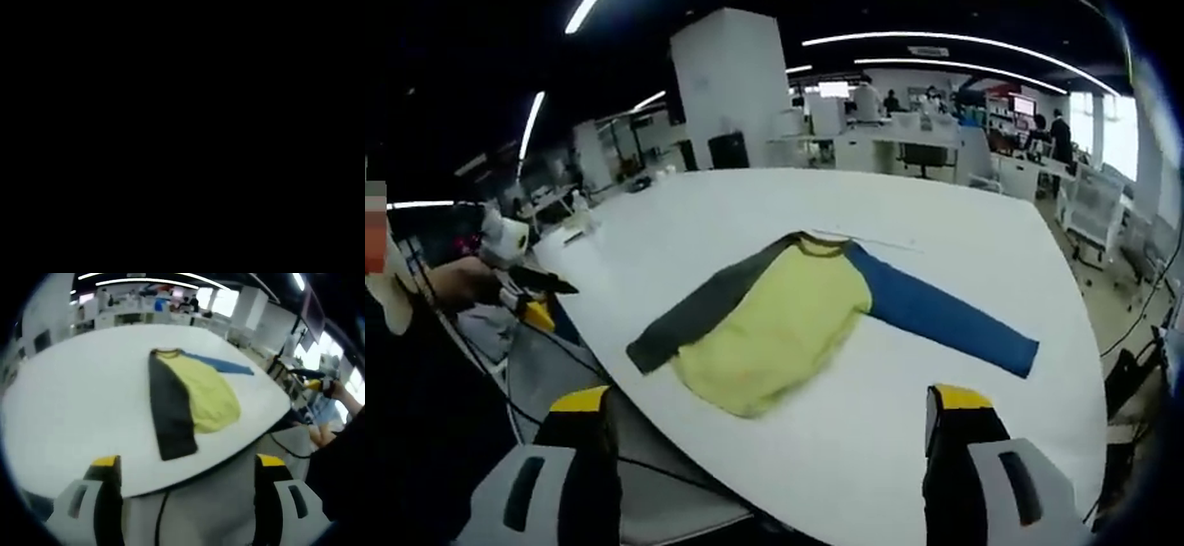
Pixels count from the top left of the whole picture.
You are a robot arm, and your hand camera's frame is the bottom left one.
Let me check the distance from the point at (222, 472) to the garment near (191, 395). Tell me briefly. Around 22.9 centimeters.
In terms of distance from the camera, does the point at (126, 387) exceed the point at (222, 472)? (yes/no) Yes.
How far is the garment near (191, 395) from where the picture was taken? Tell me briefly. Around 35.6 centimeters.
